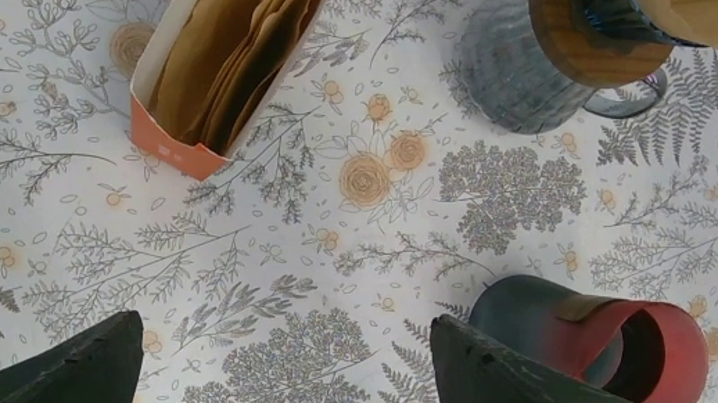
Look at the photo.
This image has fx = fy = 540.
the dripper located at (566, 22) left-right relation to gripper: Right.
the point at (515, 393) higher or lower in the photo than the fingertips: Lower.
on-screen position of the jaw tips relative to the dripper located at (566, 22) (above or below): Below.
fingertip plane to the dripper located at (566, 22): 22.7 centimetres.
